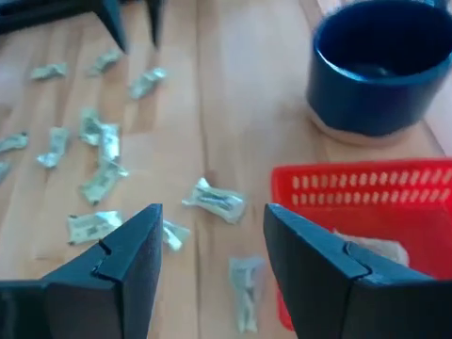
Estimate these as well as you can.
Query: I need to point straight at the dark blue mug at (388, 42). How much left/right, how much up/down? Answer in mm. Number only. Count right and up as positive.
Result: (+175, +66)
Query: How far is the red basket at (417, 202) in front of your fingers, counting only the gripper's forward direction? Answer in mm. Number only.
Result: 124
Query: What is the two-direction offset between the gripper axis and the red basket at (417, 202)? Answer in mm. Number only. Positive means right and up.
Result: (+172, -56)
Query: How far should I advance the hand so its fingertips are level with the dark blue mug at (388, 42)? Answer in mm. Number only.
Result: 214
